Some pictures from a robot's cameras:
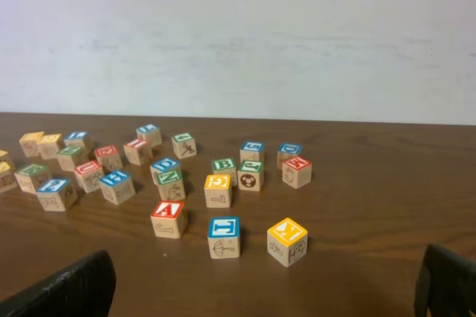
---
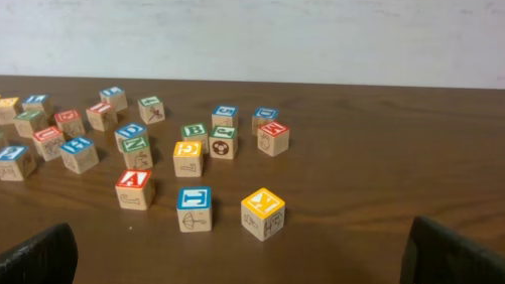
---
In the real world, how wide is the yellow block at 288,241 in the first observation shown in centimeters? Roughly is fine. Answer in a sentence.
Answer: The yellow block at 288,241 in the first observation shown measures 4 cm across.
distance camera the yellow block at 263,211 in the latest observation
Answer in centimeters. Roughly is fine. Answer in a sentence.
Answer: The yellow block at 263,211 in the latest observation has a depth from the camera of 29 cm.
